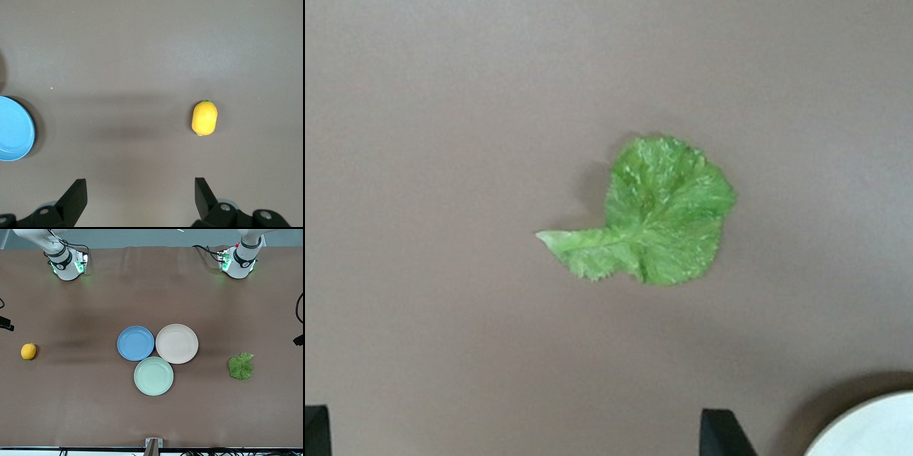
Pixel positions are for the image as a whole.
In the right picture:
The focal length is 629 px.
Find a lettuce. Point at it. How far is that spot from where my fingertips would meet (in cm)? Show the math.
Where the fingertips would meet: at (515, 444), depth ≈ 16.4 cm
Lettuce: at (654, 216), depth ≈ 54.1 cm
Ahead = object depth - fingertip depth = 54.1 - 16.4 = 37.7 cm
Right of the fingertips ≈ 9.7 cm
Down from the fingertips ≈ -5.5 cm
Total distance = √(ahead² + right² + down²) = √(37.7² + 9.7² + (-5.5)²) = 39.3 cm
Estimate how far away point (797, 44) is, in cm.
51.7
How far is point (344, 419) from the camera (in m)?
0.611
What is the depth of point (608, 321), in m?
0.572
